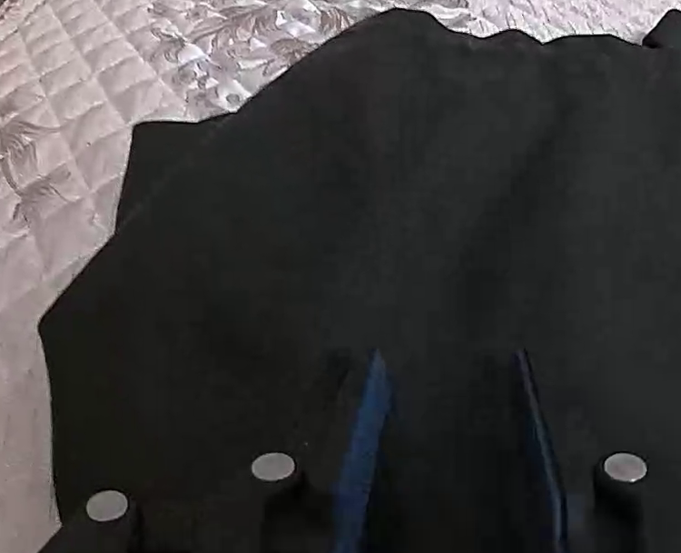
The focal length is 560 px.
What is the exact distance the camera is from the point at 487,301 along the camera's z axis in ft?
0.47

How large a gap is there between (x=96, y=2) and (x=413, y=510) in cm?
35.9

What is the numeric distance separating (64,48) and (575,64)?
0.28 metres

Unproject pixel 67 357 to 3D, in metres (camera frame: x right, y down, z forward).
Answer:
(-0.078, 0.024, 0.145)

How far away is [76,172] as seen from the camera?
215 millimetres

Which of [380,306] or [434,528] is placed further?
[380,306]

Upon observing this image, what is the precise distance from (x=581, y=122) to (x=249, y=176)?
0.12m

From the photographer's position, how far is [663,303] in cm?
13.8

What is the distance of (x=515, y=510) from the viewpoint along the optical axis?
0.11 meters

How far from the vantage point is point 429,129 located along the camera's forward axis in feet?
0.60

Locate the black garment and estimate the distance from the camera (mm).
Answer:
(589,247), 150 mm

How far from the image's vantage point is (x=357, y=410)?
100 millimetres

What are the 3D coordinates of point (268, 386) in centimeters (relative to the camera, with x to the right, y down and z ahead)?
(-1.8, 2.7, 13.5)

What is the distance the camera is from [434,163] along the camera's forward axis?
0.17 meters

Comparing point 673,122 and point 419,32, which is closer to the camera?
point 673,122

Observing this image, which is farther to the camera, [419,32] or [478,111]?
[419,32]

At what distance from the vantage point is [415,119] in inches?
7.36

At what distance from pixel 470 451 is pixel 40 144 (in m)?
0.22
